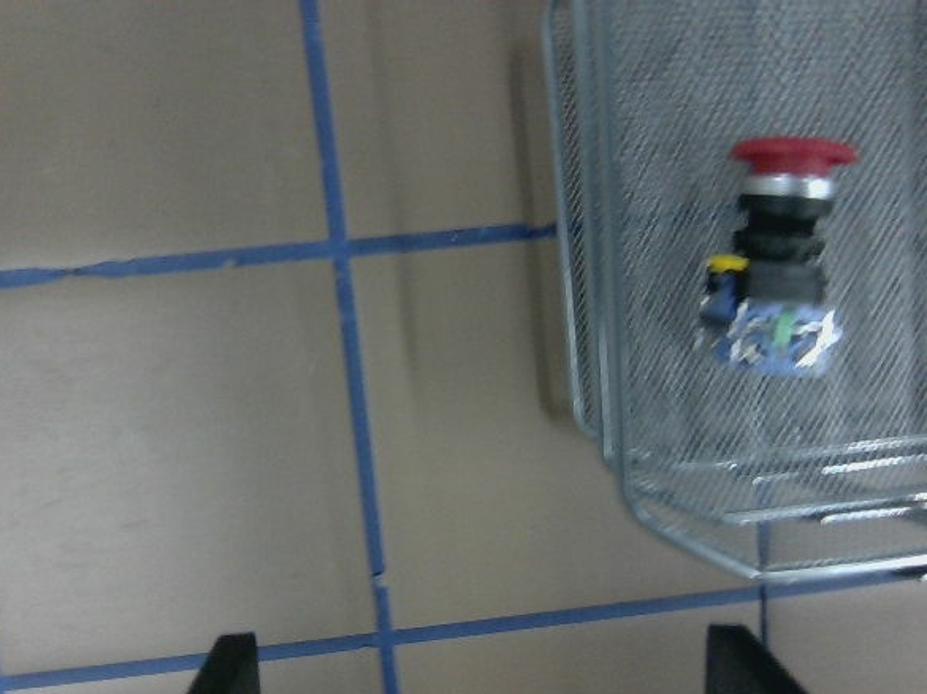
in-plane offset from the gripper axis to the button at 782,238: Right: 163 millimeters, then up: 104 millimeters.
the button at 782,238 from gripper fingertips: 289 millimeters.
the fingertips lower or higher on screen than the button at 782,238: Lower.
